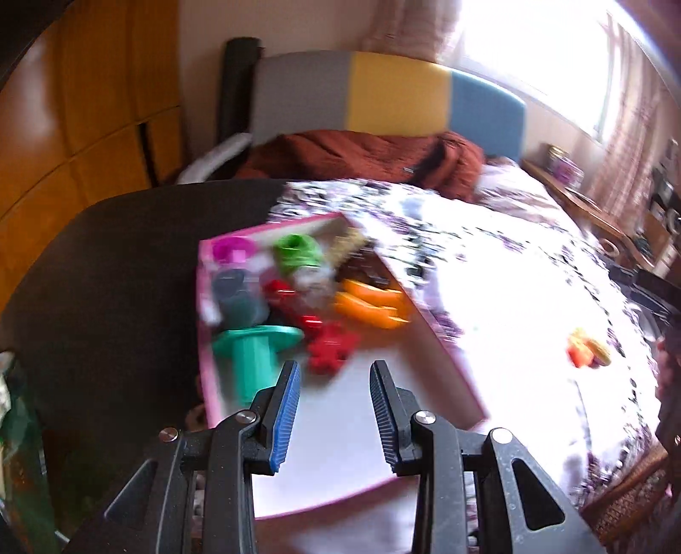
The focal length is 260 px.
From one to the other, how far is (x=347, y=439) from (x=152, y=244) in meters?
0.394

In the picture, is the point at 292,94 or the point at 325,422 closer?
the point at 325,422

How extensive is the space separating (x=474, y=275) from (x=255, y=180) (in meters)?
0.443

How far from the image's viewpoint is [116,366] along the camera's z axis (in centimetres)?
20.1

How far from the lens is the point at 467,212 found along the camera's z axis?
44.9cm

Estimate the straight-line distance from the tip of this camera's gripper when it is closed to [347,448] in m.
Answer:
0.089

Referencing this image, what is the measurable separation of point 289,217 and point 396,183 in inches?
14.97

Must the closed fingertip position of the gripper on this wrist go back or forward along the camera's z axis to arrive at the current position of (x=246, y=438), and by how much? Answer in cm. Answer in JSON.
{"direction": "back", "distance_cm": 6.3}

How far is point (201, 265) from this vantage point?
0.862 feet

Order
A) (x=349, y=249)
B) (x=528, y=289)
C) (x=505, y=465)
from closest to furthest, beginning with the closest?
1. (x=505, y=465)
2. (x=349, y=249)
3. (x=528, y=289)

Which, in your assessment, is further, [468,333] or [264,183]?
[264,183]

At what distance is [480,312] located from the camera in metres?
0.273

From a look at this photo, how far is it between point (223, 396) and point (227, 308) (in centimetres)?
7.4

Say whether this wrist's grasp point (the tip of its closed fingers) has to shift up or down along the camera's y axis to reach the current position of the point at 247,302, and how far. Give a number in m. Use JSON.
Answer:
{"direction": "up", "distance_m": 0.031}

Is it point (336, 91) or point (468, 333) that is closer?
point (468, 333)

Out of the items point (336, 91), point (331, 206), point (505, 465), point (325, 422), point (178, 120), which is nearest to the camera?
point (505, 465)

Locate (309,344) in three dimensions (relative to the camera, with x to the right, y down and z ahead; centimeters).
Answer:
(-2.3, 4.2, 23.3)

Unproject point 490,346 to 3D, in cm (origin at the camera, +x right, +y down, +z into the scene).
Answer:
(16.6, 5.1, 24.0)

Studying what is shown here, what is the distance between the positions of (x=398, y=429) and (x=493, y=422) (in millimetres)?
178

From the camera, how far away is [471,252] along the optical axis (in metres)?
0.352

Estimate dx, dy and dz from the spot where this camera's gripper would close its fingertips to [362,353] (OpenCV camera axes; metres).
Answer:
(0.025, 0.015, 0.100)

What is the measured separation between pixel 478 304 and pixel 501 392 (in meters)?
0.114

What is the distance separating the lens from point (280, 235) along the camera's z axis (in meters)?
0.327

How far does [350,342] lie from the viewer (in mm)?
221

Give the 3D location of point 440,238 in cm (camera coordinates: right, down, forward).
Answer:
(15.9, -8.9, 36.5)

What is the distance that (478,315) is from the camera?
0.269 meters

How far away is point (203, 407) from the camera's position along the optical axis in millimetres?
187
